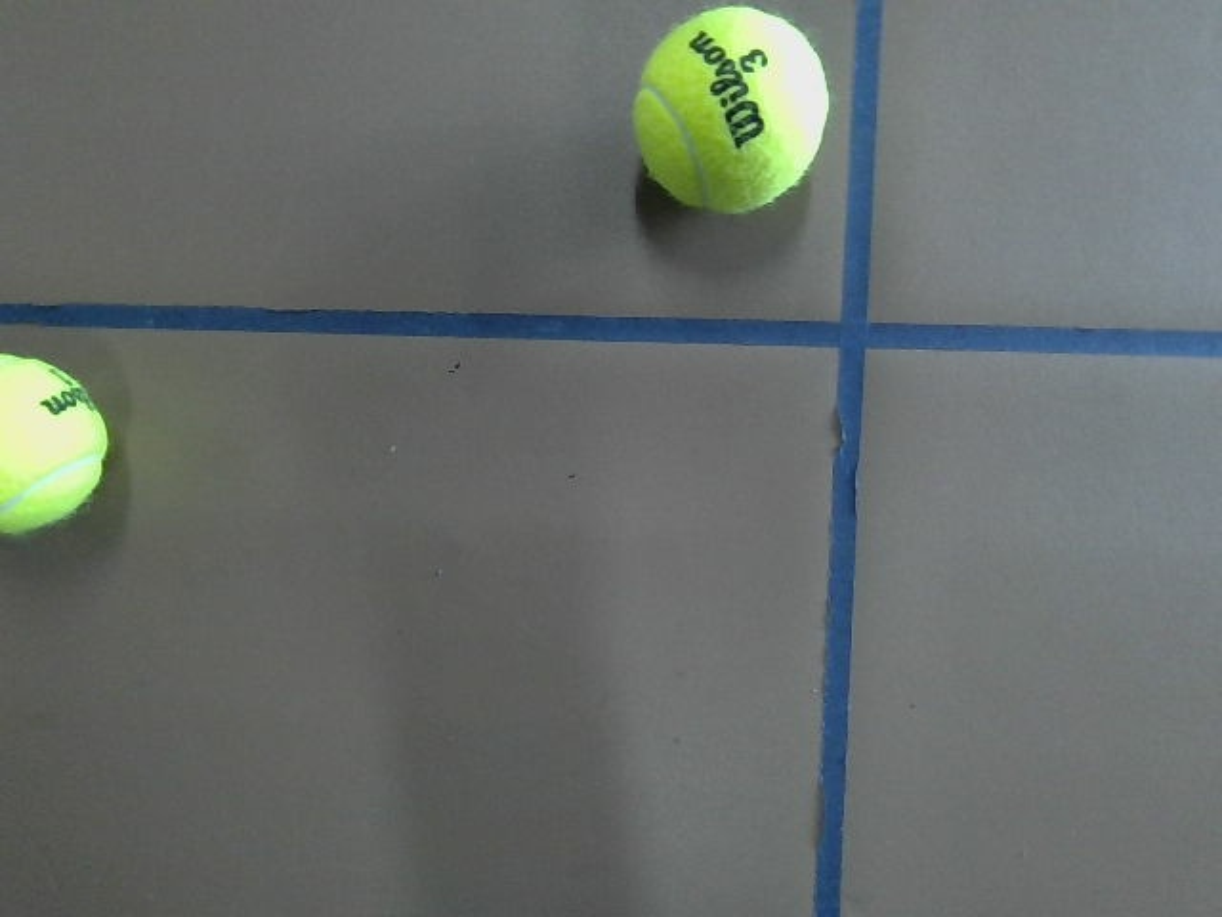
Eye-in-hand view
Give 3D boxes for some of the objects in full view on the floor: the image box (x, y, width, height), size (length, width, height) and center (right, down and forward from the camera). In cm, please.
- yellow tennis ball: [634, 6, 195, 208]; [6.3, 6.1, 6.5]; [4.2, -11.9, 31.9] cm

